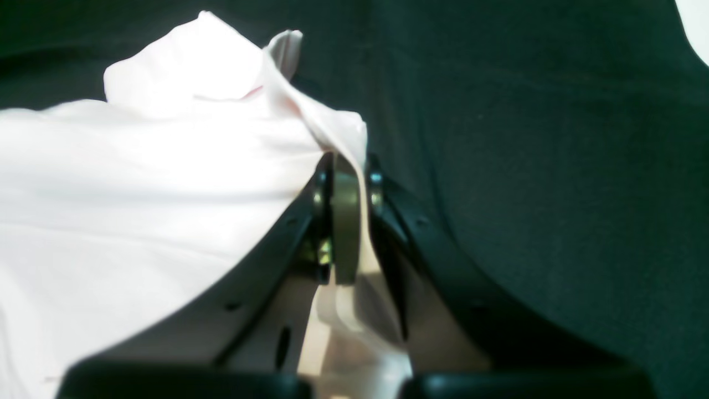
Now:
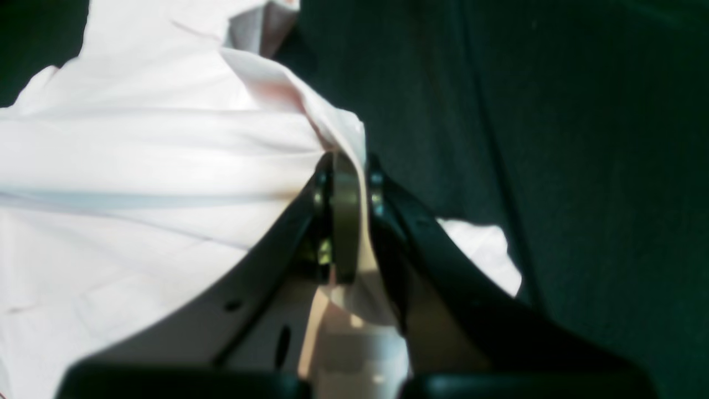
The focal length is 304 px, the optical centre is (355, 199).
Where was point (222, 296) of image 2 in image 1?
on the gripper
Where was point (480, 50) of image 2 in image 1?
[436, 149]
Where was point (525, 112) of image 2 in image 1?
[476, 204]
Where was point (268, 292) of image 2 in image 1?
on the gripper
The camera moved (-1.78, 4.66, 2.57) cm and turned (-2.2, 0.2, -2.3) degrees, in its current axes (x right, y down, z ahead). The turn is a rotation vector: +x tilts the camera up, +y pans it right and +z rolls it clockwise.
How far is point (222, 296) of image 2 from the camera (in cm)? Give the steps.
Match in image 1: it moves with the camera, so can't triangulate
Estimated depth ≈ 6.0 cm
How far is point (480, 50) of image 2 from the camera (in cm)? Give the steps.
Match in image 1: (436, 149)
Lens distortion: small
With the camera's turn undone = (436, 149) rotated by (2.2, -0.2, 2.3) degrees = (438, 140)
Disparity in y = 140 - 50 = 90 px
Pixels from centre = 140 - 199 = -59 px
Depth = (focal length * move down - pixels from centre * move ahead) / disparity = (304 * 4.66 - (-59) * 2.57) / 90 = (1416.64 - (-151.63)) / 90 = 1568.27 / 90 = 17.4 cm
